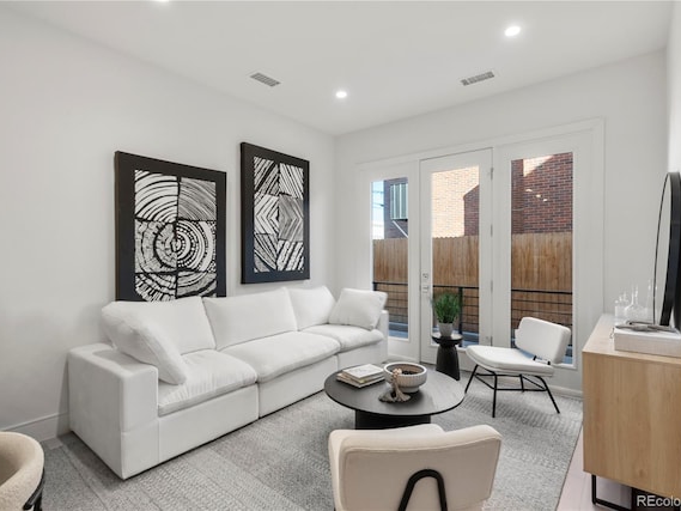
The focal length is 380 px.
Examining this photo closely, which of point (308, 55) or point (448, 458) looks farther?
point (308, 55)

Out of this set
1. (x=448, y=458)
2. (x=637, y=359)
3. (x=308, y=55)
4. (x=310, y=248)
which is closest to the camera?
(x=448, y=458)

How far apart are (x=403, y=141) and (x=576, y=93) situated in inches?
68.7

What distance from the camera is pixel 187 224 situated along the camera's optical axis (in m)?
3.40

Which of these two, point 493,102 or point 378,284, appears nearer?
point 493,102

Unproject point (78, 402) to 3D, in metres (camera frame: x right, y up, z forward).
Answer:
(-1.75, -0.98, 2.52)

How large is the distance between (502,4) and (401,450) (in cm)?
273

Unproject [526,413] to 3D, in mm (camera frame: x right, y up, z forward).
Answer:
(1459, -1245, 3054)

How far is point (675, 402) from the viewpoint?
1779mm

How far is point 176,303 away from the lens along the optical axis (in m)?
3.11

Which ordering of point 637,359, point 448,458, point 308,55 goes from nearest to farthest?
1. point 448,458
2. point 637,359
3. point 308,55

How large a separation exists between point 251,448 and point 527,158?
11.4ft

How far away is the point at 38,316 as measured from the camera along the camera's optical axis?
2571 millimetres

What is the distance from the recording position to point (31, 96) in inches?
99.9

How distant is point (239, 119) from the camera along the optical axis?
12.9 ft

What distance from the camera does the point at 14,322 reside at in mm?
2466

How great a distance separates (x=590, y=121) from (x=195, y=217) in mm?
3598

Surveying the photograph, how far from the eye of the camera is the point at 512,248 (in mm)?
3848

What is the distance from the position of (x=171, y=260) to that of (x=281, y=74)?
192 cm

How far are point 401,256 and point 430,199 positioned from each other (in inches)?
29.8

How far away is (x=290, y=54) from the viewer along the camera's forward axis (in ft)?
10.1

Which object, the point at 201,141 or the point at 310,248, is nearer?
the point at 201,141

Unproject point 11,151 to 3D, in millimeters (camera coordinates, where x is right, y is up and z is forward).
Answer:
(-2147, 679, 2444)
